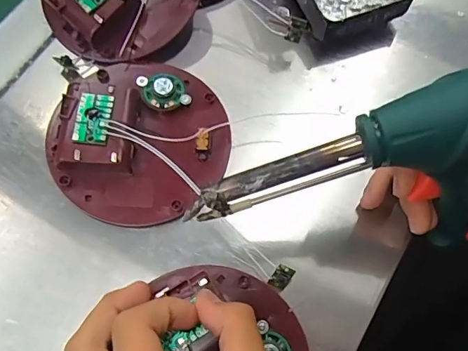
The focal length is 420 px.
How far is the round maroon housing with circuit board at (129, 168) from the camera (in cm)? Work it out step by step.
Edges: (44, 145), (231, 145)
Physical span ~ 12.4 cm
Span in the image = 231 - 44 = 187 px
Distance = focal length * physical span / span in the image = 420 * 12.4 / 187 = 27.9 cm
